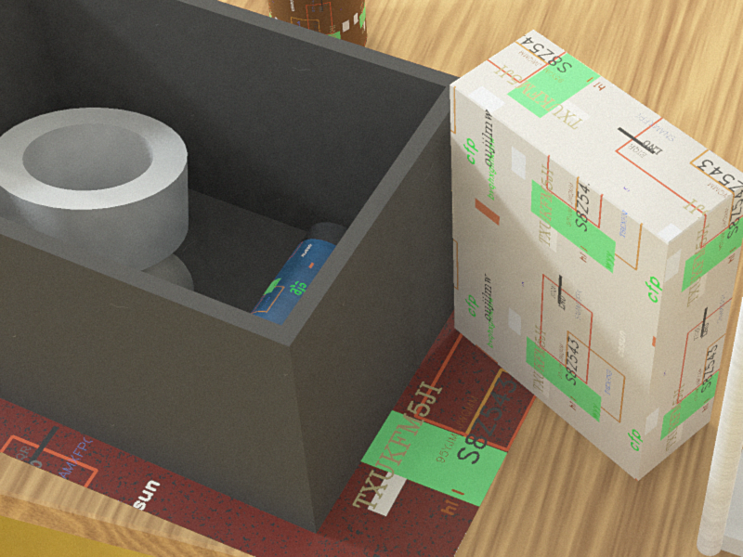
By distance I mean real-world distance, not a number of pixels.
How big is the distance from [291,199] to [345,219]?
0.125 ft

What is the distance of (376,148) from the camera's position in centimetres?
97.9

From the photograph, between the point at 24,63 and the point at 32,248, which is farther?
the point at 24,63

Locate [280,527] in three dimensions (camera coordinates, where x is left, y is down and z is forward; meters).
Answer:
(0.051, 0.138, 0.939)

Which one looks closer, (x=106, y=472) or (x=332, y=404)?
(x=332, y=404)

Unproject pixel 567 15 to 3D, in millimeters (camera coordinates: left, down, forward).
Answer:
(-139, -186, 1197)

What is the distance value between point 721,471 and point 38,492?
1.253 ft

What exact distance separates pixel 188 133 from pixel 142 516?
25.0cm

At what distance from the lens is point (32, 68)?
3.472 feet

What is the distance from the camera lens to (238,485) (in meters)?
0.938

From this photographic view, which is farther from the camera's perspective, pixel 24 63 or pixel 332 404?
pixel 24 63

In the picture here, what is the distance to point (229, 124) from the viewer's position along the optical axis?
1.031 meters

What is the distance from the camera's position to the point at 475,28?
3.914 feet

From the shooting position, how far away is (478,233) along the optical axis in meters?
0.931

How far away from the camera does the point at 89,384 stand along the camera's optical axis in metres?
0.936

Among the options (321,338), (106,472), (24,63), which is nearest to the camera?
(321,338)

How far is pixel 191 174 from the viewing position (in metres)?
1.089

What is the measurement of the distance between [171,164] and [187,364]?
16.6 cm

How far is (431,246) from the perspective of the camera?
0.950 m

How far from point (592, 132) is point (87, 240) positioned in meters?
0.298

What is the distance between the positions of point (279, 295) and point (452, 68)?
0.267 meters

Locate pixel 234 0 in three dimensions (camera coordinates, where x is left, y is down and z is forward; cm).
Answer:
(9.9, -20.1, 122.5)

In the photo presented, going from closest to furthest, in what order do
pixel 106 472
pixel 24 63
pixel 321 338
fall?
pixel 321 338 < pixel 106 472 < pixel 24 63
